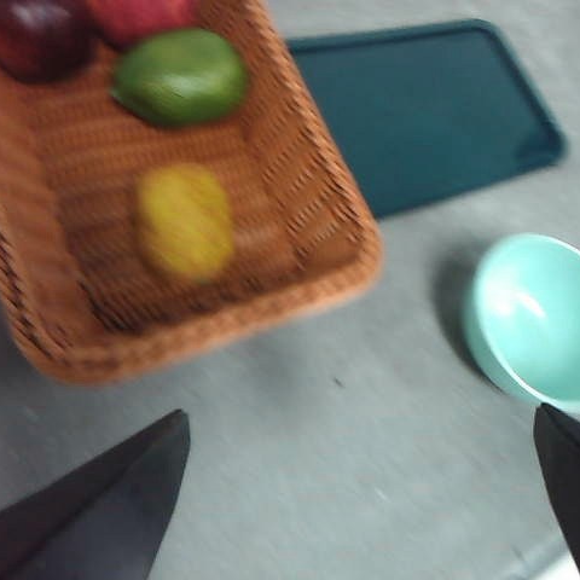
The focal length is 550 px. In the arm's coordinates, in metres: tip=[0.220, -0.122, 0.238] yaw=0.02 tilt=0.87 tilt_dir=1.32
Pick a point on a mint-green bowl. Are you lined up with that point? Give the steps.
Mint-green bowl: at (551, 320)
Going straight down, the gripper lands at: (251, 513)
Error right in the image: about 0.223 m
Error up in the image: about 0.146 m
Image right, in the arm's axes = (cos(yaw), sin(yaw)) = (cos(0.02), sin(0.02)) = (1.000, 0.020)
Image up, in the arm's axes = (-sin(yaw), cos(yaw)) = (-0.020, 1.000)
Move = error right * image right + error up * image up = 0.223 * (1.000, 0.020) + 0.146 * (-0.020, 1.000) = (0.220, 0.150) m
New position = tip + move = (0.220, -0.122) + (0.220, 0.150) = (0.440, 0.028) m
Length of the move = sqrt(0.220^2 + 0.150^2) = 0.266 m
Lined up (within 0.02 m)? 0.266 >= 0.02, so no
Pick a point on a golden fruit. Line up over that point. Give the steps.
Golden fruit: at (185, 222)
Going straight down, the gripper lands at: (251, 513)
Error right in the image: about -0.055 m
Error up in the image: about 0.141 m
Image right, in the arm's axes = (cos(yaw), sin(yaw)) = (cos(0.02), sin(0.02)) = (1.000, 0.020)
Image up, in the arm's axes = (-sin(yaw), cos(yaw)) = (-0.020, 1.000)
Move = error right * image right + error up * image up = -0.055 * (1.000, 0.020) + 0.141 * (-0.020, 1.000) = (-0.058, 0.140) m
New position = tip + move = (0.220, -0.122) + (-0.058, 0.140) = (0.162, 0.018) m
Length of the move = sqrt((-0.058)^2 + 0.140^2) = 0.152 m
Lined up to begin with (within 0.02 m)? 0.152 >= 0.02, so no
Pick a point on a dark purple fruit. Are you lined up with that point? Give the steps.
Dark purple fruit: at (35, 34)
Going straight down, the gripper lands at: (251, 513)
Error right in the image: about -0.150 m
Error up in the image: about 0.240 m
Image right, in the arm's axes = (cos(yaw), sin(yaw)) = (cos(0.02), sin(0.02)) = (1.000, 0.020)
Image up, in the arm's axes = (-sin(yaw), cos(yaw)) = (-0.020, 1.000)
Move = error right * image right + error up * image up = -0.150 * (1.000, 0.020) + 0.240 * (-0.020, 1.000) = (-0.155, 0.237) m
New position = tip + move = (0.220, -0.122) + (-0.155, 0.237) = (0.065, 0.115) m
Length of the move = sqrt((-0.155)^2 + 0.237^2) = 0.283 m
Lined up (within 0.02 m)? 0.283 >= 0.02, so no
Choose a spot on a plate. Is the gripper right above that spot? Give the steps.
Plate: at (422, 109)
Going straight down, the gripper lands at: (251, 513)
Error right in the image: about 0.114 m
Error up in the image: about 0.320 m
Image right, in the arm's axes = (cos(yaw), sin(yaw)) = (cos(0.02), sin(0.02)) = (1.000, 0.020)
Image up, in the arm's axes = (-sin(yaw), cos(yaw)) = (-0.020, 1.000)
Move = error right * image right + error up * image up = 0.114 * (1.000, 0.020) + 0.320 * (-0.020, 1.000) = (0.108, 0.322) m
New position = tip + move = (0.220, -0.122) + (0.108, 0.322) = (0.328, 0.200) m
Length of the move = sqrt(0.108^2 + 0.322^2) = 0.340 m
Lined up (within 0.02 m)? 0.340 >= 0.02, so no
